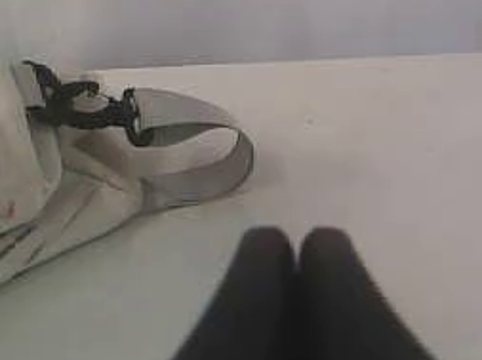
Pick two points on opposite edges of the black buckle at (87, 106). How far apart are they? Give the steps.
Actual size ≈ 2.8 cm
Endpoints: (81, 129), (94, 83)
Apparent size = √((94 - 81)² + (129 - 83)²) = 48 px
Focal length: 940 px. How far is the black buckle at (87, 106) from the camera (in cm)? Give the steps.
Distance = focal length · actual size / apparent size = 940 · 2.8 / 48 = 54.8 cm
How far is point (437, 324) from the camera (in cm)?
45.0
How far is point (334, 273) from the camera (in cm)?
10.2
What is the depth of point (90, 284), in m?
0.491
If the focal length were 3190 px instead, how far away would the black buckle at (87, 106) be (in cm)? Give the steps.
Distance = focal length · actual size / apparent size = 3190 · 2.8 / 48 = 186.1 cm
